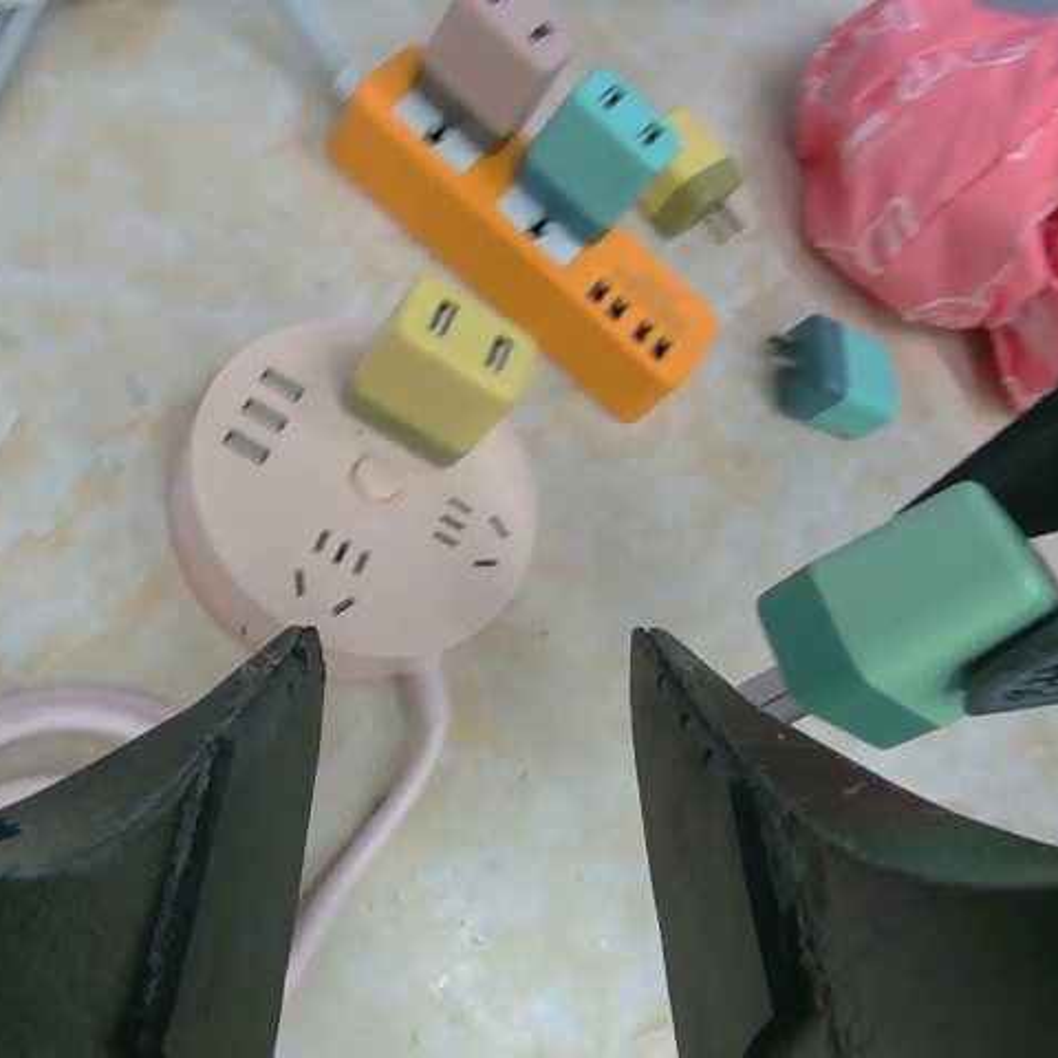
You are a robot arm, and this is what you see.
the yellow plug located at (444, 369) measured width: 40 millimeters
